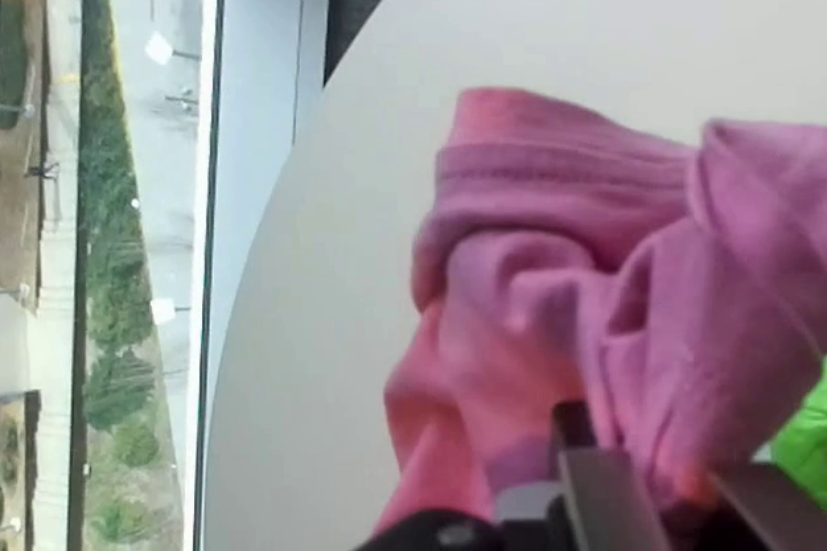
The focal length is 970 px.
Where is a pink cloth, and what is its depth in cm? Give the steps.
Pixel: (625, 311)
Edge pixels: (712, 508), (732, 122)
Apparent size = sqrt((732 - 712)**2 + (508 - 122)**2) = 387 px
Actual size ~ 5.7 cm
Distance = focal length * actual size / apparent size = 970 * 5.7 / 387 = 14.3 cm
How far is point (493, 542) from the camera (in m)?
0.12
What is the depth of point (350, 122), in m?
0.58
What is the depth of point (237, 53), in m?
1.65
